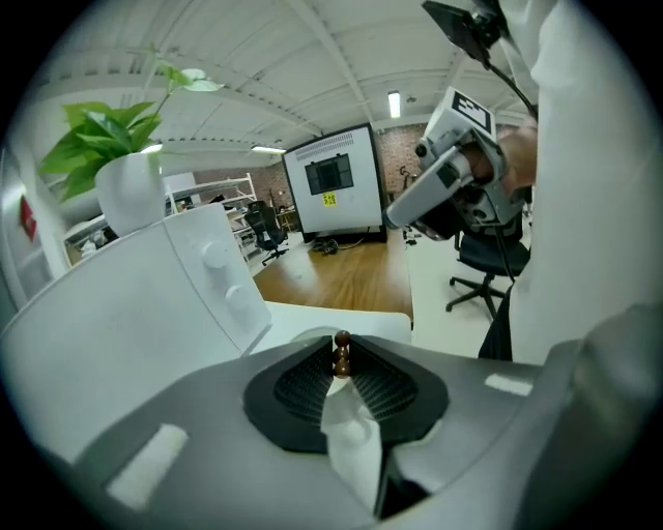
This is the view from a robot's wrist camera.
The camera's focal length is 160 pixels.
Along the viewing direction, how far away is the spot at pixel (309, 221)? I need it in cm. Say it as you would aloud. seventy-five centimetres
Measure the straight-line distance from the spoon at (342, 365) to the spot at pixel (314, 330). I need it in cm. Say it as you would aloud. seven centimetres
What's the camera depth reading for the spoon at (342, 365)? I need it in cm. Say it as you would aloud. ten centimetres
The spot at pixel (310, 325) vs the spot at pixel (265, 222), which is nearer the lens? the spot at pixel (310, 325)
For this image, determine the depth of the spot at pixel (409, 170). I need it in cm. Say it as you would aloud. three hundred fifty-two centimetres
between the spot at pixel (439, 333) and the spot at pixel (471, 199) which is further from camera the spot at pixel (439, 333)
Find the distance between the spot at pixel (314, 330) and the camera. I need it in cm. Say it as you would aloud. seventeen centimetres
